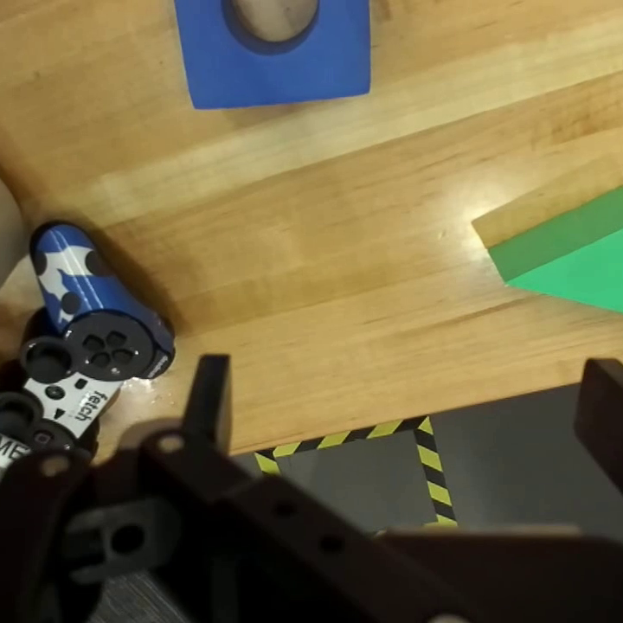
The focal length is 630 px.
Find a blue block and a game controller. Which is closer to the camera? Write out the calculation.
Blue block: at (280, 73), depth ≈ 26.1 cm
Game controller: at (99, 337), depth ≈ 31.9 cm
Compare the depths: 26.1 < 31.9
Closer to the camera: blue block
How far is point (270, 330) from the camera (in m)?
0.36
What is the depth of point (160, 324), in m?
0.33
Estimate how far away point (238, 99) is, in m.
0.27
